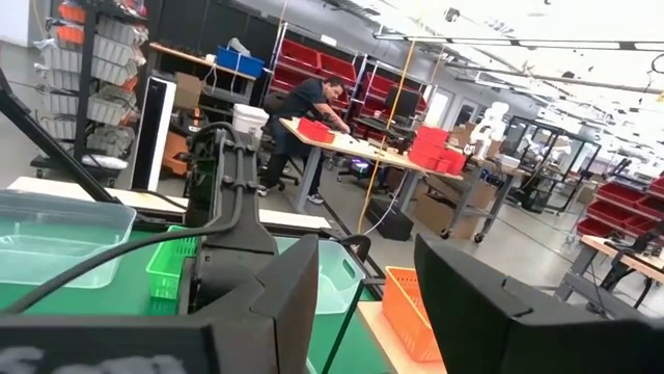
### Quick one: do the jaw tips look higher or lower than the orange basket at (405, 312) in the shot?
higher

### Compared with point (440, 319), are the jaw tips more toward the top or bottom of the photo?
top

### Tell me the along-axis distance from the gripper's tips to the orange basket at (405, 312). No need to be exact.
21 centimeters

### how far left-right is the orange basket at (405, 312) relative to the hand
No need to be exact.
7 centimeters to the right

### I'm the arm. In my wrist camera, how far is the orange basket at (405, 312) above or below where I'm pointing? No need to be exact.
21 centimeters down

